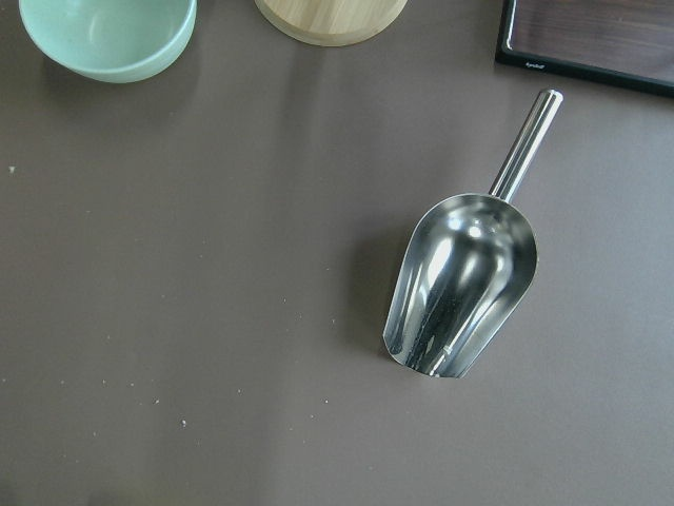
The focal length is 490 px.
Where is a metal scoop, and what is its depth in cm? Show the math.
Pixel: (471, 257)
Endpoints: (441, 202), (536, 265)
Size in pixels = √((536 − 441)² + (265 − 202)²) = 114 px
Actual size ≈ 8.6 cm
Distance = focal length × actual size / size in pixels = 490 × 8.6 / 114 = 37.0 cm
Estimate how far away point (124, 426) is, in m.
0.382
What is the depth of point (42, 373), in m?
0.386
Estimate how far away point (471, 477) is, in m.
0.384
